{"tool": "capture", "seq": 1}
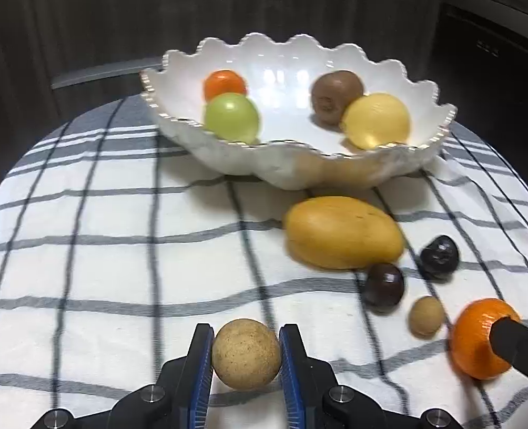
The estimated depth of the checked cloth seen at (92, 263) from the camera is 19 cm.
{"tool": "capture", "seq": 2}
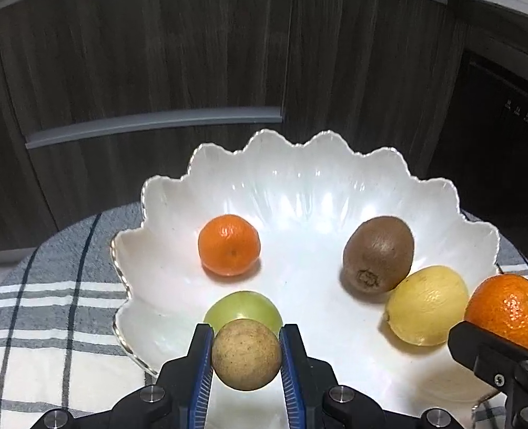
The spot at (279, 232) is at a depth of 29 cm.
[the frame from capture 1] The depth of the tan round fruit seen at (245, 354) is 10 cm.
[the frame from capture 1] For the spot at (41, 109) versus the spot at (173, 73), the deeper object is the spot at (41, 109).
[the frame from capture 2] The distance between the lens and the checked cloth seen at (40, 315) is 21 cm.
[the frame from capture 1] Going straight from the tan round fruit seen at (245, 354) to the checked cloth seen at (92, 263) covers 14 cm.
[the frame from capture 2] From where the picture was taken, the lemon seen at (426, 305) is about 18 cm away.
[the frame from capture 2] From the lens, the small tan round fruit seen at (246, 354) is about 9 cm away.
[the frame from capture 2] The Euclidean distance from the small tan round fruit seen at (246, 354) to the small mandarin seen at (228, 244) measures 13 cm.
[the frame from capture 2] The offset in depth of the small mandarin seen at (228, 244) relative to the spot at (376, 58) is -39 cm.
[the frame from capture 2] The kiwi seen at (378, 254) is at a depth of 21 cm.
